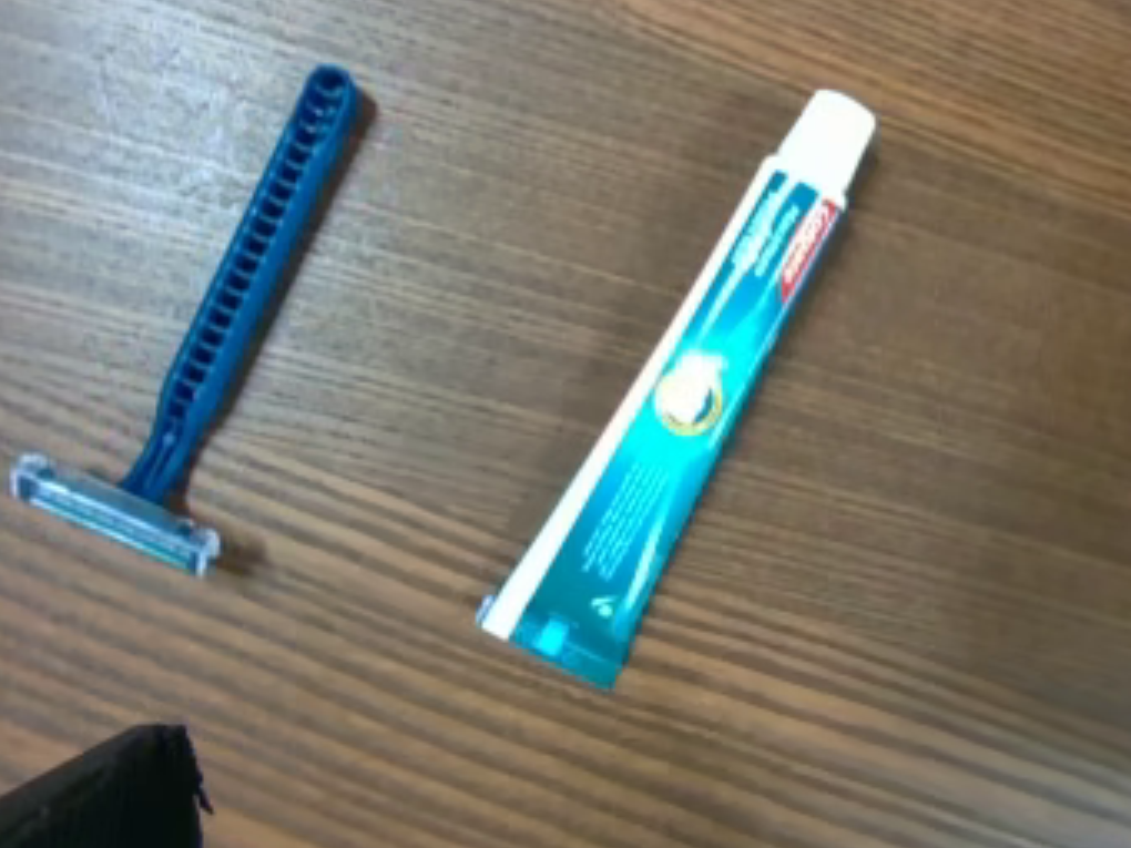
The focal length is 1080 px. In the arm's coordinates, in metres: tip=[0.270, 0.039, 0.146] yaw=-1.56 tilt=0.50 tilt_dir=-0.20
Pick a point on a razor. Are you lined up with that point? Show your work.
Razor: at (118, 510)
Where the gripper would land: (645, 567)
Offset right in the picture: about -0.110 m
Offset up in the picture: about 0.013 m
Picture right, in the arm's axes = (cos(yaw), sin(yaw)) = (cos(-1.56), sin(-1.56)) = (0.011, -1.000)
Picture up, in the arm's axes = (-sin(yaw), cos(yaw)) = (1.000, 0.011)
Move = offset right * picture right + offset up * picture up = -0.110 * (0.011, -1.000) + 0.013 * (1.000, 0.011) = (0.012, 0.110) m
New position = tip + move = (0.270, 0.039) + (0.012, 0.110) = (0.282, 0.149) m
Distance to move = sqrt(0.012^2 + 0.110^2) = 0.111 m
Lined up (within 0.02 m)? 0.111 >= 0.02, so no
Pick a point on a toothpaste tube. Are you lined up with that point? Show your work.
Toothpaste tube: at (570, 600)
Where the gripper would land: (645, 567)
Offset right in the picture: about -0.016 m
Offset up in the picture: about -0.007 m
Picture right, in the arm's axes = (cos(yaw), sin(yaw)) = (cos(-1.56), sin(-1.56)) = (0.011, -1.000)
Picture up, in the arm's axes = (-sin(yaw), cos(yaw)) = (1.000, 0.011)
Move = offset right * picture right + offset up * picture up = -0.016 * (0.011, -1.000) + (-0.007) * (1.000, 0.011) = (-0.007, 0.016) m
New position = tip + move = (0.270, 0.039) + (-0.007, 0.016) = (0.263, 0.055) m
Distance to move = sqrt((-0.007)^2 + 0.016^2) = 0.017 m
Lined up (within 0.02 m)? 0.017 < 0.02, so yes
